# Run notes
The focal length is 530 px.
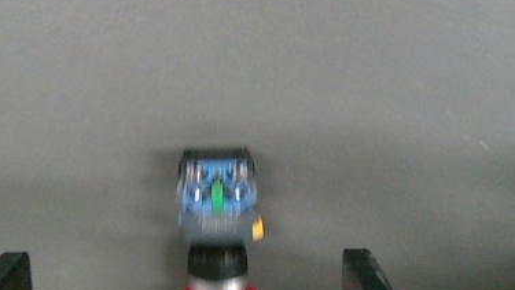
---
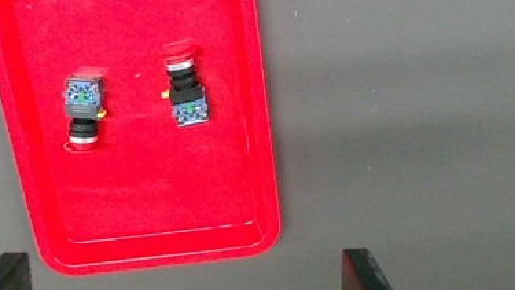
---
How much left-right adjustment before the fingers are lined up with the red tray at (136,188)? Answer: 85 mm to the left
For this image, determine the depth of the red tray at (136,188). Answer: 589 mm
